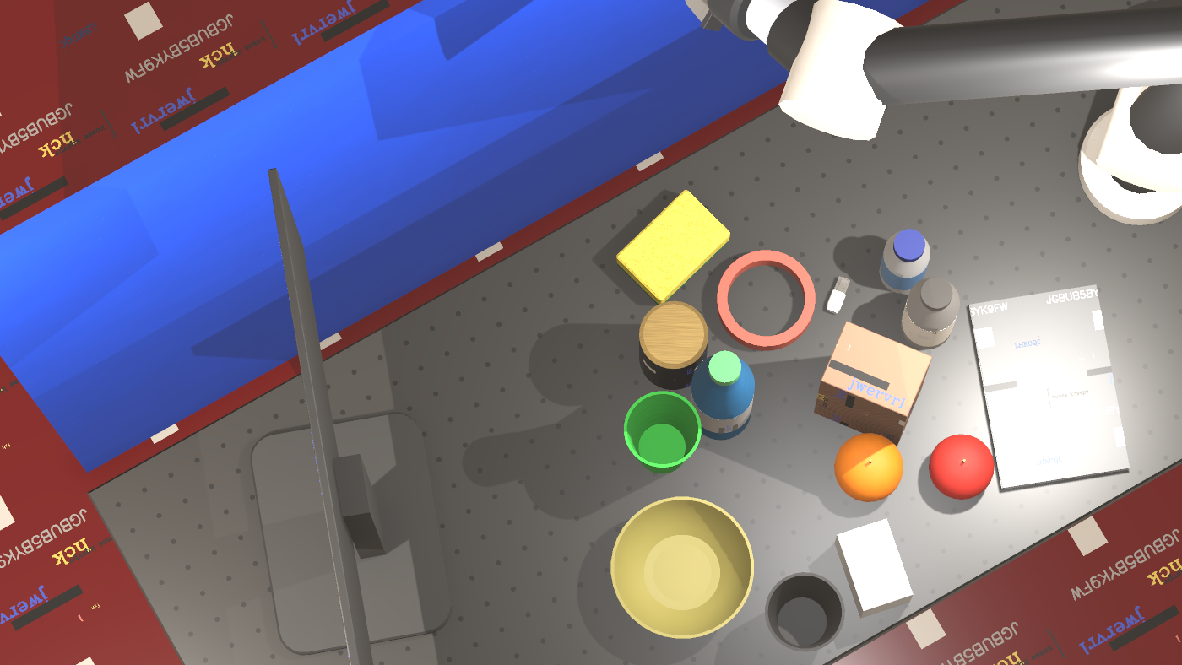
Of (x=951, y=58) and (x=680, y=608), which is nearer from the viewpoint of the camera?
(x=951, y=58)

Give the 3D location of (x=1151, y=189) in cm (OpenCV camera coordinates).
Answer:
(53.6, -13.7, 436.3)

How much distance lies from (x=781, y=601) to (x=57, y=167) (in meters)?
1.302

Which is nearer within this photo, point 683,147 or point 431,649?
point 431,649

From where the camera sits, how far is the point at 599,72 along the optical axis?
4.791 m

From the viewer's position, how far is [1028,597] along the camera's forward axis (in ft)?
17.076

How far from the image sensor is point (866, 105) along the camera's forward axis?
4.025m

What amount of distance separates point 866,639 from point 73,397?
3.153 feet

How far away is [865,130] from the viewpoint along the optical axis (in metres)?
4.043

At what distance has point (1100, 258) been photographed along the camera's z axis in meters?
4.480

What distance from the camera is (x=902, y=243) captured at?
435.5 centimetres

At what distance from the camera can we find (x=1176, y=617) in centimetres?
519.9

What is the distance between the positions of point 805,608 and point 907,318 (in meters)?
0.298

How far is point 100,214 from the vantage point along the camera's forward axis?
424.6cm

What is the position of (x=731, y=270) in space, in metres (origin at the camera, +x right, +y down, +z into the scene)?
(0.137, -0.061, 4.457)

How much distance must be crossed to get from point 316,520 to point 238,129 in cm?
42.5

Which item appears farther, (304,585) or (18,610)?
(18,610)
